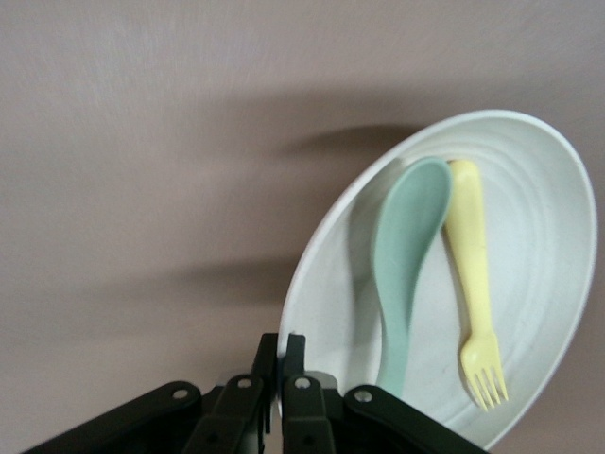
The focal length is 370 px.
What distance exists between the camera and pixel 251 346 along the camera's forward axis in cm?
24.0

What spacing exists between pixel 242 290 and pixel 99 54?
0.477 feet

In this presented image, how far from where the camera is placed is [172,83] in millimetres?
182

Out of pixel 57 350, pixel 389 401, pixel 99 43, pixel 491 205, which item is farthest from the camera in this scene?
pixel 57 350

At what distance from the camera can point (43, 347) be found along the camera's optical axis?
0.229 meters

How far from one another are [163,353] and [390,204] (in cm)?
17.3

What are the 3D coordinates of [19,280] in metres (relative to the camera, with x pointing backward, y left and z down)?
(-0.212, 0.167, 0.029)

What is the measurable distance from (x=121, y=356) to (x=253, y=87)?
186 mm

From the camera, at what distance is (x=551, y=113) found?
0.202 meters

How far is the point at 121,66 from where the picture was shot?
178 mm

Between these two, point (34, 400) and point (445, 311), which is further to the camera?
point (34, 400)

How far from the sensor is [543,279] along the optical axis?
221mm

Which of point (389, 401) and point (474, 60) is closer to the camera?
point (389, 401)

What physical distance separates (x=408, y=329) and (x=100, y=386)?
0.204 metres

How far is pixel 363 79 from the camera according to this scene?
18.9 cm

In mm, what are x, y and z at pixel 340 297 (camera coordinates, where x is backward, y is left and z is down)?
(-186, -18, 34)

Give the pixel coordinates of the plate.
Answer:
(548, 236)

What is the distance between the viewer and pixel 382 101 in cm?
19.3
